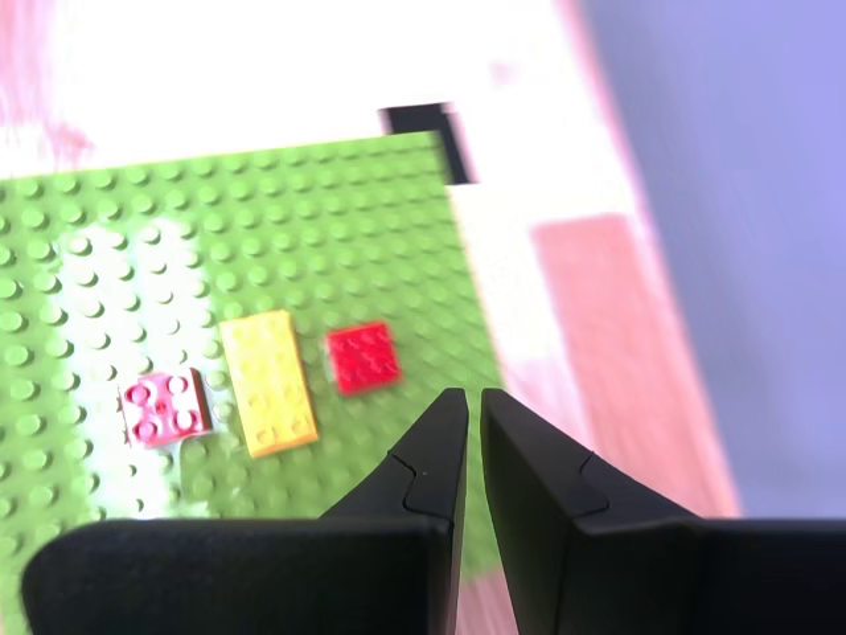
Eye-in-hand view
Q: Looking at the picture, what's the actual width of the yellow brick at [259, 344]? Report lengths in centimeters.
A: 3.3 cm
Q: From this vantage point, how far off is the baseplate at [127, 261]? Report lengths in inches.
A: 10.3 in
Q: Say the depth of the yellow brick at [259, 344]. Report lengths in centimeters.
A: 25.6 cm
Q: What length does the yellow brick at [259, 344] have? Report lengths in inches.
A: 2.6 in
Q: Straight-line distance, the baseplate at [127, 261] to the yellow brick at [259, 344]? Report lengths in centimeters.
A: 8.2 cm
